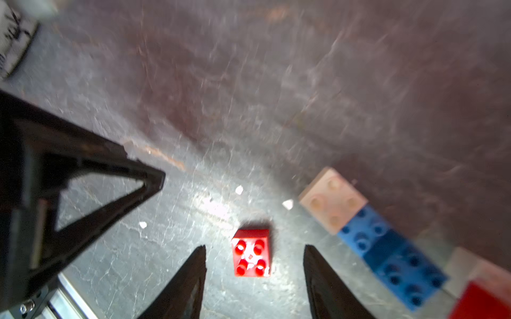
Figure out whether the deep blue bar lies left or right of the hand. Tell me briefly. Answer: Right.
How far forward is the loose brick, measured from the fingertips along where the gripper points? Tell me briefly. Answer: Estimated 42 mm.
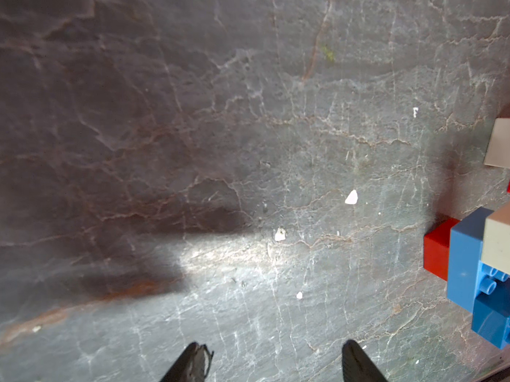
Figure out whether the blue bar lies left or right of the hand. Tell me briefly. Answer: Right.
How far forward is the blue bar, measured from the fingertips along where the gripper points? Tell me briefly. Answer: Estimated 71 mm.
